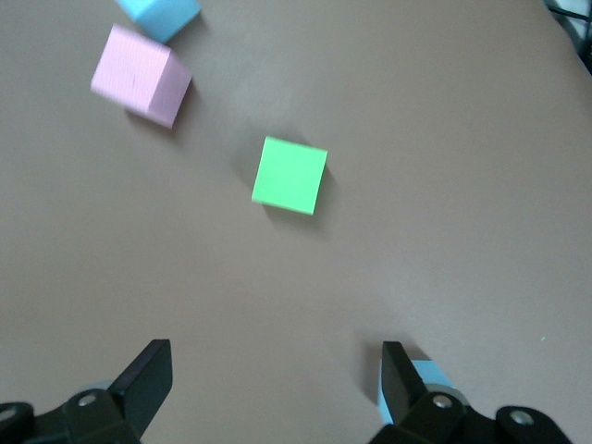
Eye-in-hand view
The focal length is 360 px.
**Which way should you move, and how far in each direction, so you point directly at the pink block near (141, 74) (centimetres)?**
13.9 cm left and 19.0 cm up should do it.

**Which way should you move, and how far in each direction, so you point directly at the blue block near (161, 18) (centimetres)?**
12.9 cm left and 25.4 cm up should do it.

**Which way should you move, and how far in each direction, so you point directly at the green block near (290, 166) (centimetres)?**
0.2 cm right and 10.2 cm up should do it.

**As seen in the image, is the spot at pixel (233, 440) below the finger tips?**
Yes.

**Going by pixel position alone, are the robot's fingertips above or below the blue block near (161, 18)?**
The robot's fingertips appear below the blue block near (161, 18) in the image.

